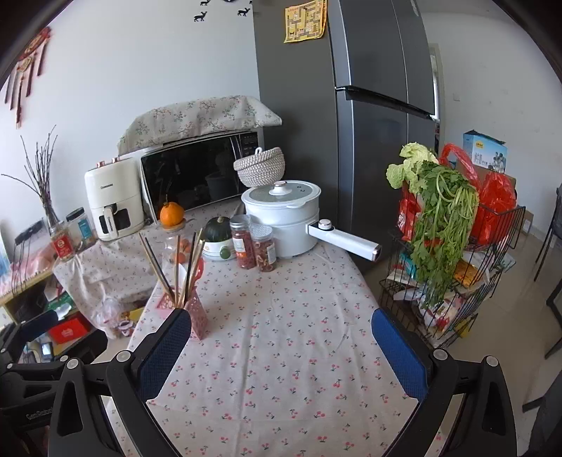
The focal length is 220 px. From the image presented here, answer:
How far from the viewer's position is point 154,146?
559 mm

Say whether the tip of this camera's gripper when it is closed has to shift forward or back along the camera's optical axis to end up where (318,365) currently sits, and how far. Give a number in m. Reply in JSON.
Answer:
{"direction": "forward", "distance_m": 0.221}

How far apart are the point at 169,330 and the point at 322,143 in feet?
2.62

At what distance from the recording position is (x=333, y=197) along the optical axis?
2.619ft

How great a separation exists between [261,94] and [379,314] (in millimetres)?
1171

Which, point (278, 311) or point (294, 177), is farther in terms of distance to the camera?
point (294, 177)

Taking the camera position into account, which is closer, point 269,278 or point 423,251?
point 423,251

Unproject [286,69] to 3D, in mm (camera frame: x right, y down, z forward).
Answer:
(15, -758, 695)

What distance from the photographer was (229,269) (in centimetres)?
62.5

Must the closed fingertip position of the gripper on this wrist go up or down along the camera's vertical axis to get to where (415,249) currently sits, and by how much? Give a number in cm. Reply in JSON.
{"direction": "up", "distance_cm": 3.3}

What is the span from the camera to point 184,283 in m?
0.38

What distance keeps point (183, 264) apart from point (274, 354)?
0.44 meters

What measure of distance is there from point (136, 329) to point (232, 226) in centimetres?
37.4

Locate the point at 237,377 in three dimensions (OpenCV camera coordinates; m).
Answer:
(-0.083, 0.237, 0.337)

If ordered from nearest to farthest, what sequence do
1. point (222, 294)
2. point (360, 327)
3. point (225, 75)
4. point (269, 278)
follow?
1. point (360, 327)
2. point (222, 294)
3. point (269, 278)
4. point (225, 75)

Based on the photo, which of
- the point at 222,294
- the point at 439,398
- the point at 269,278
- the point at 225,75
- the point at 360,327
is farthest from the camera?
the point at 225,75

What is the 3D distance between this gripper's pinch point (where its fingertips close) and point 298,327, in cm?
33.4

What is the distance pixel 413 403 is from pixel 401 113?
3.249 ft

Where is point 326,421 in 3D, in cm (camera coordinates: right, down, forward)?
(6.7, 26.8, 25.0)

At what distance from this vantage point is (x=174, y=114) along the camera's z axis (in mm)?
544

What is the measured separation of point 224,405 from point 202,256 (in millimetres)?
494

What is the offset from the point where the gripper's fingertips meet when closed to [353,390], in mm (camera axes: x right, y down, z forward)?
(117, 201, 161)

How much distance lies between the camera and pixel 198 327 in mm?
415

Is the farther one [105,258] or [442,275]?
[105,258]

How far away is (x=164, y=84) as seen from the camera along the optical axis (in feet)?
2.25

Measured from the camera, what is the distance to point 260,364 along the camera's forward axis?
0.36 metres

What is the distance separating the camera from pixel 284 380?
330mm
